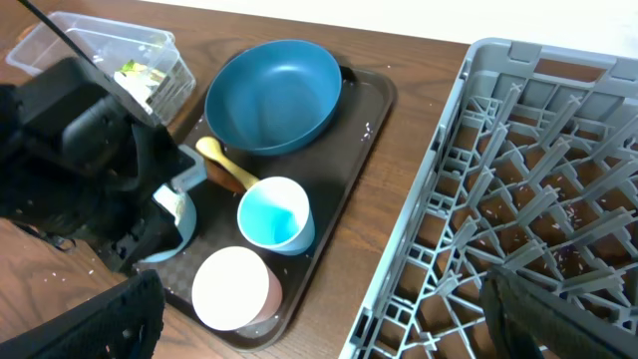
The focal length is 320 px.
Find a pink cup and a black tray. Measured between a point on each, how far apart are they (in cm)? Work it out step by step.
Pink cup: at (235, 283), depth ≈ 31.1 cm
Black tray: at (324, 166), depth ≈ 44.3 cm
Gap in the image plane ≈ 14.8 cm
Depth gap = 44.3 - 31.1 = 13.2 cm
Straight-line distance = sqrt(gap in the image plane^2 + depth gap^2) = sqrt(14.8^2 + 13.2^2) = 19.8 cm
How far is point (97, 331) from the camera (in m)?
0.070
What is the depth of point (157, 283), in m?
0.094
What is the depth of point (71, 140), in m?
0.224
